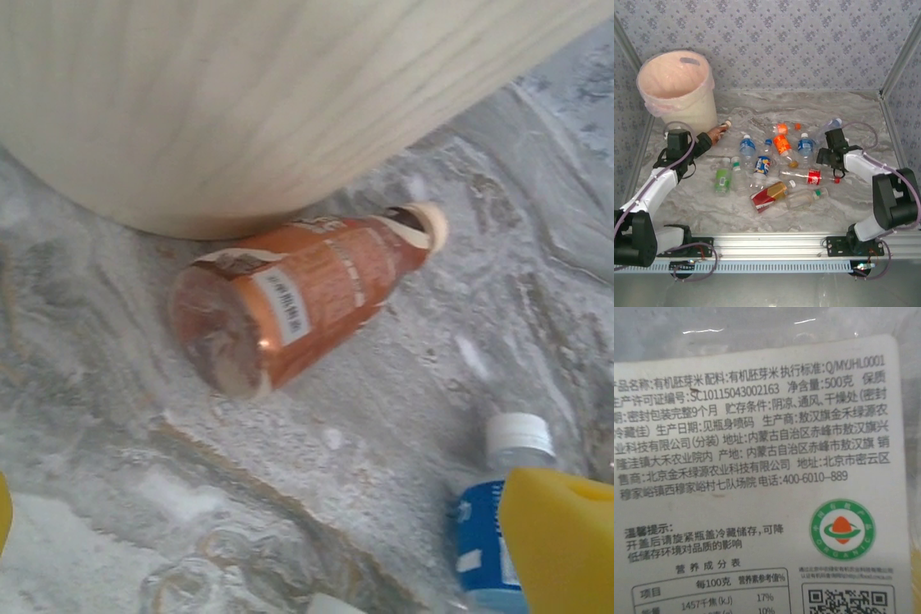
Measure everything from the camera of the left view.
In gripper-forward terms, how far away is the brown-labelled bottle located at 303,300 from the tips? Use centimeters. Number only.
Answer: 9.7
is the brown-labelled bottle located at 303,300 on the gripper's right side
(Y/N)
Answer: Y
